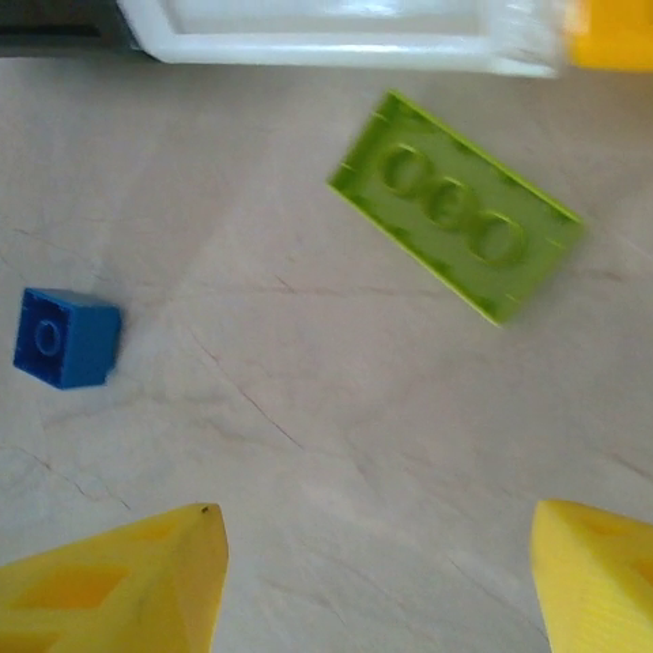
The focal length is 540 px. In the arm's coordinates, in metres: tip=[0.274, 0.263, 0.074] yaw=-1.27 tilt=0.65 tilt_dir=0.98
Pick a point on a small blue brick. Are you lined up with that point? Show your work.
Small blue brick: at (64, 338)
Going straight down, the gripper lands at: (471, 461)
Offset right in the image ≈ -0.146 m
Offset up in the image ≈ 0.037 m
Image right, in the arm's axes = (cos(yaw), sin(yaw)) = (cos(-1.27), sin(-1.27)) = (0.296, -0.955)
Image up, in the arm's axes = (-sin(yaw), cos(yaw)) = (0.955, 0.296)
Move = offset right · image right + offset up · image up = -0.146 · (0.296, -0.955) + 0.037 · (0.955, 0.296) = (-0.008, 0.150) m
New position = tip + move = (0.274, 0.263) + (-0.008, 0.150) = (0.266, 0.413) m
Distance to move = √((-0.008)² + 0.150²) = 0.150 m
Lined up (within 0.02 m)? 0.150 ≥ 0.02, so no
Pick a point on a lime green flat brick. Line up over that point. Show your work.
Lime green flat brick: at (456, 207)
Going straight down, the gripper lands at: (471, 461)
Offset right in the image ≈ 0.000 m
Offset up in the image ≈ 0.068 m
Image right, in the arm's axes = (cos(yaw), sin(yaw)) = (cos(-1.27), sin(-1.27)) = (0.296, -0.955)
Image up, in the arm's axes = (-sin(yaw), cos(yaw)) = (0.955, 0.296)
Move = offset right · image right + offset up · image up = 0.000 · (0.296, -0.955) + 0.068 · (0.955, 0.296) = (0.065, 0.020) m
New position = tip + move = (0.274, 0.263) + (0.065, 0.020) = (0.339, 0.283) m
Distance to move = √(0.065² + 0.020²) = 0.068 m
Lined up already (within 0.02 m)? 0.068 ≥ 0.02, so no
